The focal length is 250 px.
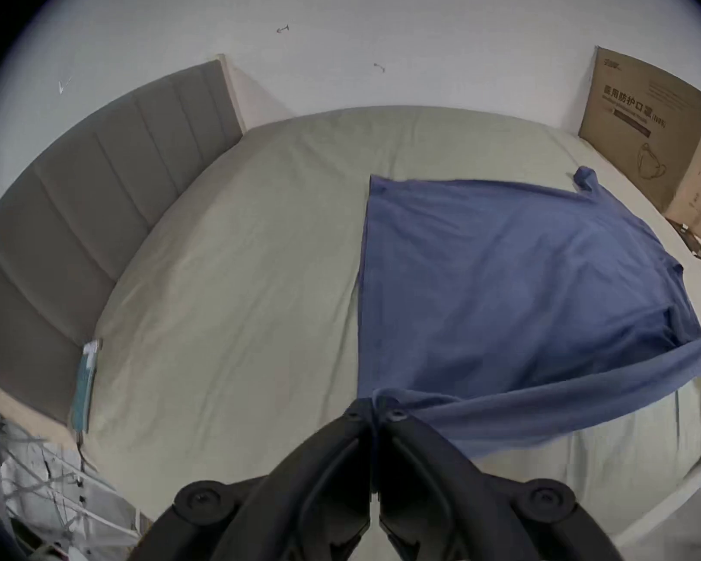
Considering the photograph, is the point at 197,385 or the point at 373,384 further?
the point at 197,385

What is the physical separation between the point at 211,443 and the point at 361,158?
0.529 meters

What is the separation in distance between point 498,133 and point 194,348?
86.4 centimetres

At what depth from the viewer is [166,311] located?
300mm

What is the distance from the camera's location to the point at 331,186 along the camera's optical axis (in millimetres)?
414

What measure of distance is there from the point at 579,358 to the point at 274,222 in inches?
17.42

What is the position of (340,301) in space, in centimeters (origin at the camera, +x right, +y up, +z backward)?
(-1.0, -2.3, -26.1)

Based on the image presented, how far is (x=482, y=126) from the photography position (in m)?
0.599

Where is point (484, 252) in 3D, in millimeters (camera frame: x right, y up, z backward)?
(166, 38, -277)

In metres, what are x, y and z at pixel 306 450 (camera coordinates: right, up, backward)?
(-0.016, -0.055, -0.067)

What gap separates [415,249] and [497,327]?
13.4 cm

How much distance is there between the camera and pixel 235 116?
0.794m

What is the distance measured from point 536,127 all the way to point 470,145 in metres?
0.525

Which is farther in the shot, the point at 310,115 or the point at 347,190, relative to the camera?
the point at 310,115

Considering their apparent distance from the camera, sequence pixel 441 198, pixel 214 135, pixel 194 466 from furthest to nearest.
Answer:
pixel 214 135, pixel 441 198, pixel 194 466

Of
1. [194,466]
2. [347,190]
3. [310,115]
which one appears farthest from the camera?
[310,115]

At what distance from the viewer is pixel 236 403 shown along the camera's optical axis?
8.13 inches

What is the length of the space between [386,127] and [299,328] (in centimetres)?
61.7

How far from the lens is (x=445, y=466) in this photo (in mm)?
53

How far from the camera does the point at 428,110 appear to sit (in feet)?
2.379

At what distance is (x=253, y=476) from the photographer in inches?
6.27

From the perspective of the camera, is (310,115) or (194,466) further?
(310,115)

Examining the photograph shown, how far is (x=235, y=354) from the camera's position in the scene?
0.240 m
